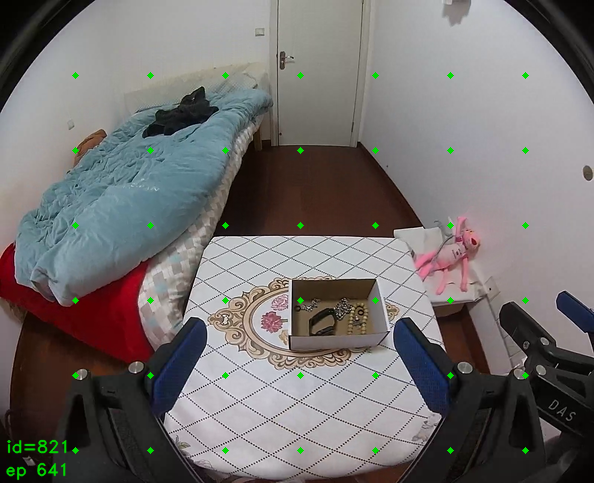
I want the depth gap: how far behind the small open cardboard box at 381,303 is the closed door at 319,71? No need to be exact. 48 inches
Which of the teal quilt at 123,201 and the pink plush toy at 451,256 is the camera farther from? the pink plush toy
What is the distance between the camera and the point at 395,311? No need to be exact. 18 inches
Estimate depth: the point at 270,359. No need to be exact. 15 inches
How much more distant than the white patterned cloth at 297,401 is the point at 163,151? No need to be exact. 23 inches
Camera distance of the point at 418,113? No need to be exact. 41 inches
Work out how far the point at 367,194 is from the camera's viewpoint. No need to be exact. 63 inches
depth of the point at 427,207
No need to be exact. 46 inches
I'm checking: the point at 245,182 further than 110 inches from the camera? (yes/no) no
